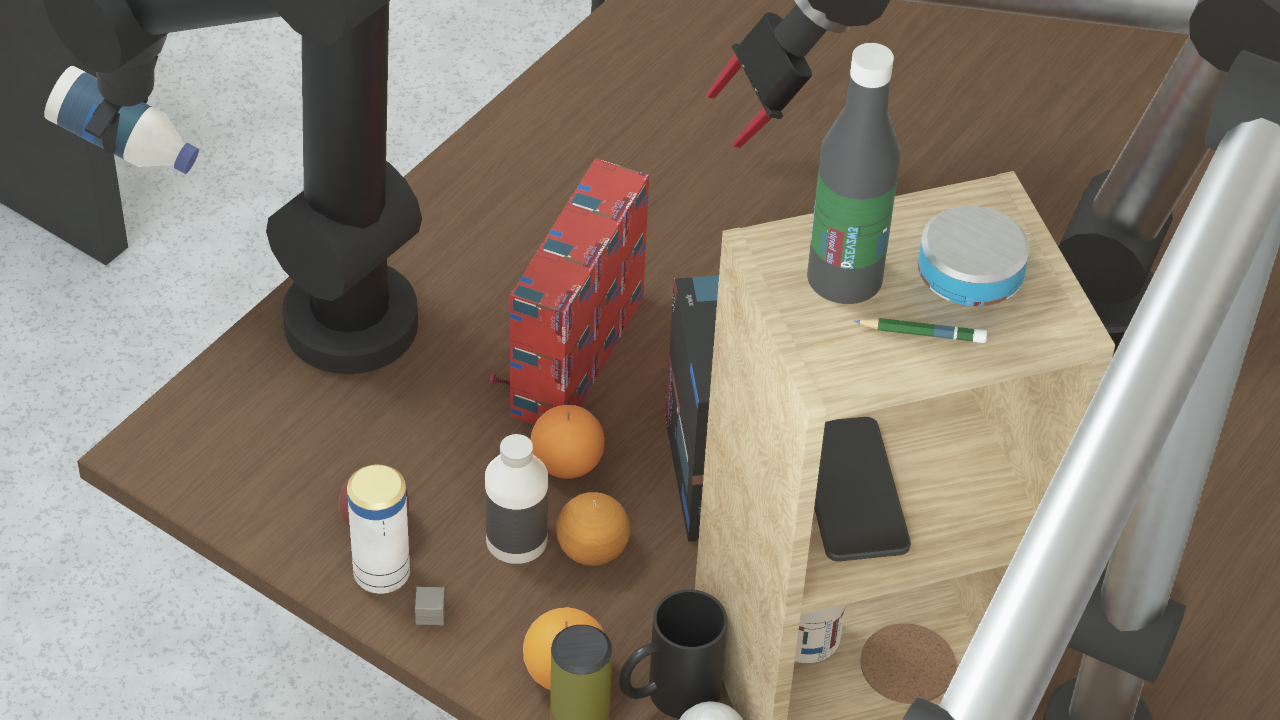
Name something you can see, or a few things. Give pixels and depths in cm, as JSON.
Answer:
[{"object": "phone", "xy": [858, 494], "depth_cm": 229.3}, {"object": "pencil", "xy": [926, 329], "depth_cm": 208.8}]

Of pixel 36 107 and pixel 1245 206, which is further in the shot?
pixel 36 107

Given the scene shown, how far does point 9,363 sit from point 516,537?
146.9 cm

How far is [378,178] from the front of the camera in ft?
8.440

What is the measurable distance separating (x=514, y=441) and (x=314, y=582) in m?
0.240

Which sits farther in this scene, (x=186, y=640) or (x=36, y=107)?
(x=36, y=107)

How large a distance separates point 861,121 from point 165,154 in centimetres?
104.5

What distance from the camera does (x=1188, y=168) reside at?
2.600m

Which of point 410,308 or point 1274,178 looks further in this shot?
point 410,308

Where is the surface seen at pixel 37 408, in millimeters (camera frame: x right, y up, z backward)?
(-831, -67, -3727)

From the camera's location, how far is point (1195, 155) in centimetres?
258.4

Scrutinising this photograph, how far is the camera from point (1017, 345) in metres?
2.091

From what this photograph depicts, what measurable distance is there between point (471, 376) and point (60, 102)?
1.700 feet

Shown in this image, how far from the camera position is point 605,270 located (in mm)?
2631

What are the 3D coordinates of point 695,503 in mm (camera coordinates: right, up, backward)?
(52, -135, -2549)

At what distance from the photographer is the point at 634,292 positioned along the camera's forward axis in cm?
276.4

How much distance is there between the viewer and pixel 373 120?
98.61 inches

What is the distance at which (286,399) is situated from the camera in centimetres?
269.7
